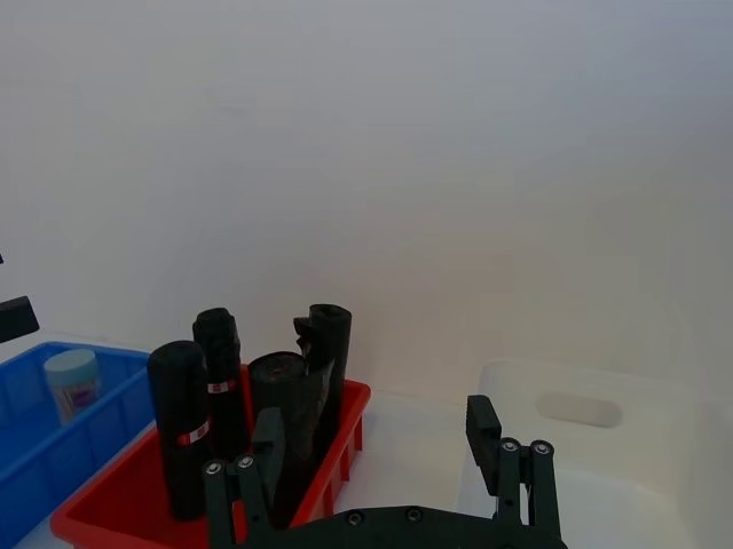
Depth ordering question: point (229, 276) in front of point (691, 167) relative to the camera? Yes or no?
=> no
Please report the distance between the lens and point (164, 45). Use millimetres. Digits only.
=> 538
Camera-wise, point (165, 498) or point (111, 232), which is closer?
=> point (165, 498)
What depth does the camera see point (509, 114) at, in millimetres? Digits only.
=> 453
Is the gap between the camera and point (414, 104) smaller than 200 mm? Yes or no?
=> no
Distance, point (165, 498) to point (414, 104), in millimetres? Digits only.
=> 459
Find the distance between point (111, 232) and point (229, 276). Use millimetres. Digits only.
=> 197
